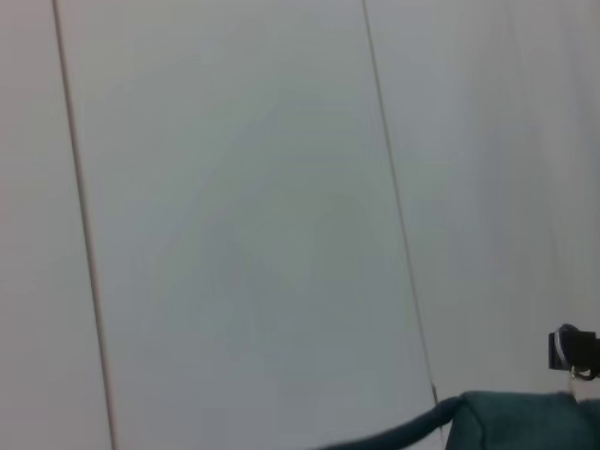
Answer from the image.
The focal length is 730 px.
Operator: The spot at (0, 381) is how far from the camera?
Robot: 38.7 cm
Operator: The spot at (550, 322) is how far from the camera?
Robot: 90.8 cm
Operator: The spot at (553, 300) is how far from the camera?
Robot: 92.6 cm
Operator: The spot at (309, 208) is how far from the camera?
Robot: 60.6 cm
